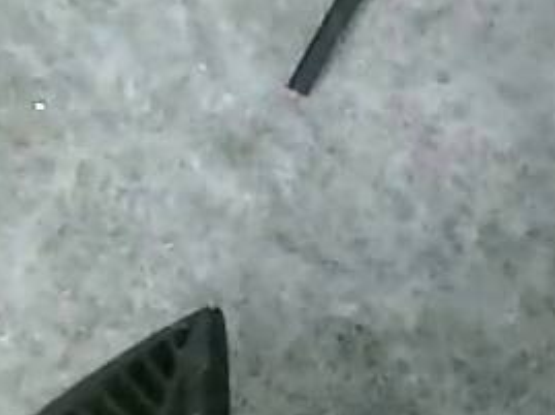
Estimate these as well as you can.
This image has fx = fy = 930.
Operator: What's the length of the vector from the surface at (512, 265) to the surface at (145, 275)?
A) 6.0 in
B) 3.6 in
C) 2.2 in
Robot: C)
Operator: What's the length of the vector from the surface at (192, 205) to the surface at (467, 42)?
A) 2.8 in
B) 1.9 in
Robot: B)
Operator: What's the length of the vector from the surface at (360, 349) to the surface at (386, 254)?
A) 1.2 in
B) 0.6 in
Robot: B)
